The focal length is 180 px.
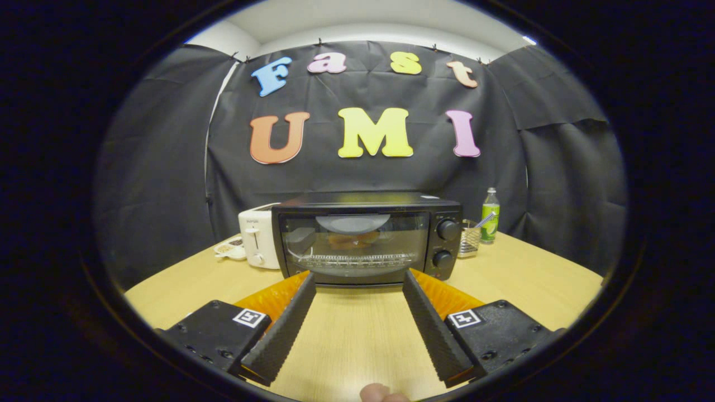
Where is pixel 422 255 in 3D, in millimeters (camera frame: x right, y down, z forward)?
(110, 98, 309)

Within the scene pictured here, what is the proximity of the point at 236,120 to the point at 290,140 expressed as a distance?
1.271 ft

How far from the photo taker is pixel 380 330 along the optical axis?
208 mm

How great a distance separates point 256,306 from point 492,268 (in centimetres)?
47.8

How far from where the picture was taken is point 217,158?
2.220 feet

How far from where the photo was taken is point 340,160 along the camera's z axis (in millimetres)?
770

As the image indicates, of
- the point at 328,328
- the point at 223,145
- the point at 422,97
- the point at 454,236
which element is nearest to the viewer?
the point at 328,328

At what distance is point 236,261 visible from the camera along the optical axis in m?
0.427

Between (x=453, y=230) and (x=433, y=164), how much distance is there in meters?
0.568

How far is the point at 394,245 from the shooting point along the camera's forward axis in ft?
0.995

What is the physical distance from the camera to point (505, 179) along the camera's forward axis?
2.498ft

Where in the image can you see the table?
[536,279]

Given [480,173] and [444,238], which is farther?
[480,173]

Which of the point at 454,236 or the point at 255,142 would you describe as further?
the point at 255,142

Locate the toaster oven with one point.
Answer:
(368, 237)

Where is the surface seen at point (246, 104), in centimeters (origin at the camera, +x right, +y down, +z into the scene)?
(-64.0, -65.9, 69.2)

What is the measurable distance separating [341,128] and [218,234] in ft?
2.921

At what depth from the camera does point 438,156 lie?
75.1 centimetres

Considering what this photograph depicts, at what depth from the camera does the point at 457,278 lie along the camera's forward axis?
0.338 m
